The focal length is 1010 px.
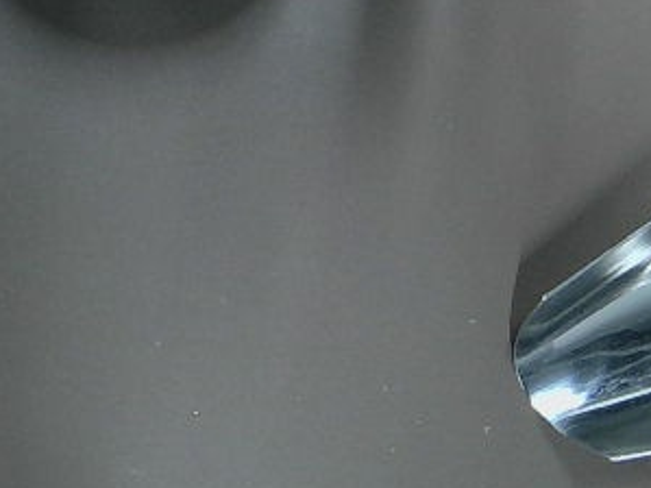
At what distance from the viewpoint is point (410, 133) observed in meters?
0.41

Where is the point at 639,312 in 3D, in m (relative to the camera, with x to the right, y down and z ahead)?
(0.119, 0.026, 0.406)

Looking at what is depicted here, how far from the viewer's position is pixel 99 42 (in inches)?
15.13

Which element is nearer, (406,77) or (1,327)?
(1,327)

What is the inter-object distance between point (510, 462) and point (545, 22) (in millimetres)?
176

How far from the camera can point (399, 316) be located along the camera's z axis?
0.40 meters

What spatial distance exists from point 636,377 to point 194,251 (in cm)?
17.7

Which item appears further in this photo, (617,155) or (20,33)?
(617,155)

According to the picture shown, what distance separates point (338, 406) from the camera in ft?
1.31

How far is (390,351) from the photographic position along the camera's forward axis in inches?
15.87

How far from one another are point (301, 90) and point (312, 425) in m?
0.13

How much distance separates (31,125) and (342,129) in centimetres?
12.2

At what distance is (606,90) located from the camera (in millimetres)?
424

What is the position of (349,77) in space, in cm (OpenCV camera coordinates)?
(0.9, -6.6, 40.3)

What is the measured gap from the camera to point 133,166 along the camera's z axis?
38.5cm

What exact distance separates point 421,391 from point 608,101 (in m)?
0.14

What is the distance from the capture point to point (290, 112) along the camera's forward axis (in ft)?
1.31

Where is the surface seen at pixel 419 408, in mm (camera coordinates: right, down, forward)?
(36, 65, 404)

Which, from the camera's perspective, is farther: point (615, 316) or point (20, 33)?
point (615, 316)

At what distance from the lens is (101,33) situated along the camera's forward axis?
1.262 feet

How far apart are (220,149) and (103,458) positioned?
5.05 inches
